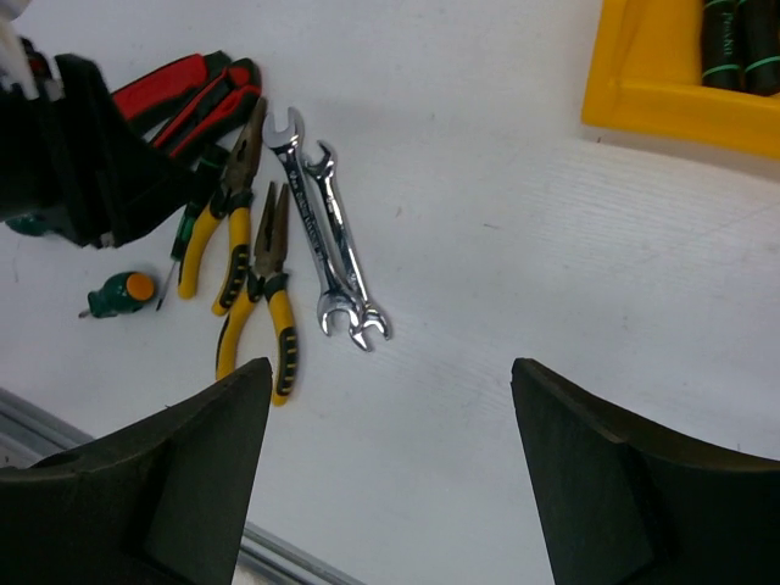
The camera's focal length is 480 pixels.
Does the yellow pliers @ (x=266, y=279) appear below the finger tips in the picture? No
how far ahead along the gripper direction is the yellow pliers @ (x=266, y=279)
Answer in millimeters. 158 millimeters
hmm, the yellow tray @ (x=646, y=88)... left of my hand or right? Right
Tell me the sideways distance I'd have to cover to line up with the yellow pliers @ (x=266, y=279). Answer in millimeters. 90 millimeters to the left
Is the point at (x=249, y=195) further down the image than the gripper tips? No
